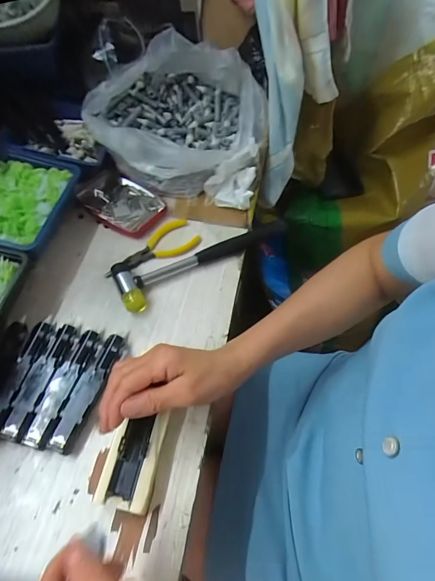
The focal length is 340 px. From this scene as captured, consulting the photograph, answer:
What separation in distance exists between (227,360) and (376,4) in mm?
582

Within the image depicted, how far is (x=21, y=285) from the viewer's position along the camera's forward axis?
401 mm

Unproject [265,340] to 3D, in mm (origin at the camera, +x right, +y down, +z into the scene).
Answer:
(45, 47, 325)

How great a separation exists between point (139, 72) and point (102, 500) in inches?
21.73

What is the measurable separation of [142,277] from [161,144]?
0.18 metres

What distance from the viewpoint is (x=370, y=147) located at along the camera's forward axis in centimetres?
61.5

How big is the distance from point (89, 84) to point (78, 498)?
1.754 feet

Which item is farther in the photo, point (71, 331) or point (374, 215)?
point (374, 215)

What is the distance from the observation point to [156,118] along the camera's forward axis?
1.682 ft

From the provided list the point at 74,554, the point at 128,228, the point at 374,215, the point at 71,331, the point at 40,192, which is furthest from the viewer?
the point at 374,215

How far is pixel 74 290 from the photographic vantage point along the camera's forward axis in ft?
1.37

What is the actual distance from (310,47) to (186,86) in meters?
0.21

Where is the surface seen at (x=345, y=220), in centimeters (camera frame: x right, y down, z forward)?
(22.1, -12.1, 59.2)

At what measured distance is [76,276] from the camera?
0.43 meters

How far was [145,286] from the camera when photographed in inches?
16.19

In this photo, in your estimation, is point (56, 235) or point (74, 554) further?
point (56, 235)

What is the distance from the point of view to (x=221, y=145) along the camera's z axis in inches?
19.01

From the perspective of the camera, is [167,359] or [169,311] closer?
[167,359]

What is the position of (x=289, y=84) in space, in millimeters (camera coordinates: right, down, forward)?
(88, -250, 418)

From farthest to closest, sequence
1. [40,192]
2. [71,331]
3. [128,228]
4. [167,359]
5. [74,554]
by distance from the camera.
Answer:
[128,228], [40,192], [71,331], [167,359], [74,554]

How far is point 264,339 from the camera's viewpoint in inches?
12.81

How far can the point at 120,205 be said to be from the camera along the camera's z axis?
0.49m

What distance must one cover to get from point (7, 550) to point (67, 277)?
0.27 meters
